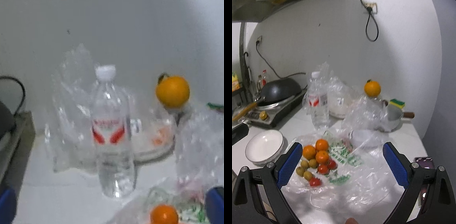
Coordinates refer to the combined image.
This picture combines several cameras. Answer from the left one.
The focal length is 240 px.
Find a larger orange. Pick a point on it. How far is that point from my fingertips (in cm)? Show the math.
Where the fingertips would meet: pixel (108, 185), depth ~ 13.1 cm
Larger orange: pixel (172, 91), depth ~ 62.8 cm
Forward = object depth - fingertip depth = 62.8 - 13.1 = 49.7 cm
Right of the fingertips ~ 17.2 cm
Down from the fingertips ~ -12.0 cm
Straight-line distance = sqrt(forward**2 + right**2 + down**2) = sqrt(49.7**2 + 17.2**2 + (-12.0)**2) = 53.9 cm
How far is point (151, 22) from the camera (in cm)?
66.7
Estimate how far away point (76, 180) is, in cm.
48.2
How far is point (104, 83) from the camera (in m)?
0.368
